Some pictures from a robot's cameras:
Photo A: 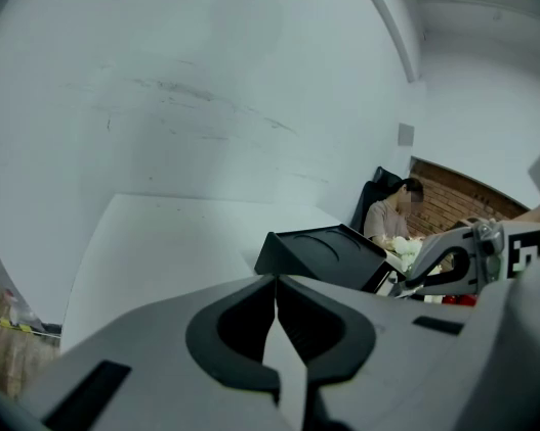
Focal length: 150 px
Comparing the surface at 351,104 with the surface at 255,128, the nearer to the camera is the surface at 255,128.
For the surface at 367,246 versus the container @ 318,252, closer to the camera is the container @ 318,252.
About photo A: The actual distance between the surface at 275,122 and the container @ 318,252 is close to 42.7 cm.
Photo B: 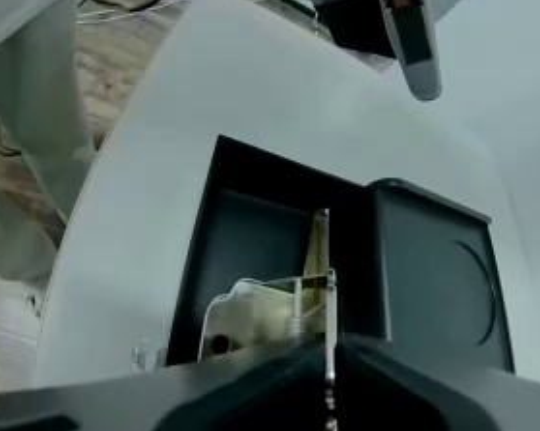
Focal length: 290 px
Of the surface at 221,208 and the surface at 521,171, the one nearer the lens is the surface at 221,208.
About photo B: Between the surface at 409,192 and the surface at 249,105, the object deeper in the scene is the surface at 249,105.
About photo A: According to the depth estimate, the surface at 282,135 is 49.1 cm from the camera.
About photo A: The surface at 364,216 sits 110.1 cm from the camera.
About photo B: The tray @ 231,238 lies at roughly 21.0 cm from the camera.
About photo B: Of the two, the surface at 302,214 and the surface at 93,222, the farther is the surface at 302,214.
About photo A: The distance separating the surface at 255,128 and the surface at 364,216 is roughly 107.3 cm.
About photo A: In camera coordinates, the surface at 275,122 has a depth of 45.1 cm.
